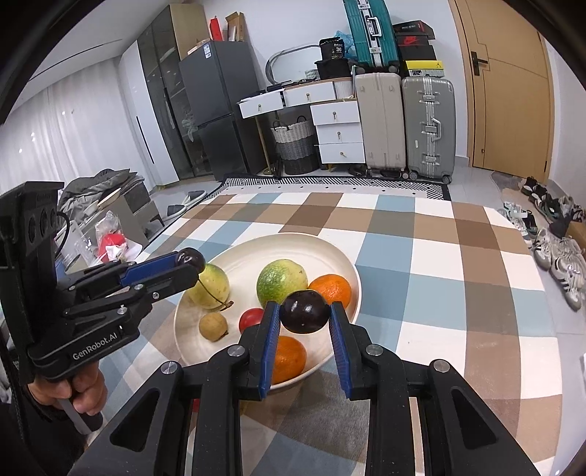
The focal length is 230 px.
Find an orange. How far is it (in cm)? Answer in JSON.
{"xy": [332, 286], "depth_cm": 18.7}
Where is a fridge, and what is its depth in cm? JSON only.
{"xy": [218, 76], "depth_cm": 135.7}
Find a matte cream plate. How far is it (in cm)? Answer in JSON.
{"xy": [243, 261], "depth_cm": 28.3}
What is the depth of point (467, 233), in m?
0.251
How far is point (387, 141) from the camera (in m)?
1.306
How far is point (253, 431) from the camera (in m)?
0.132
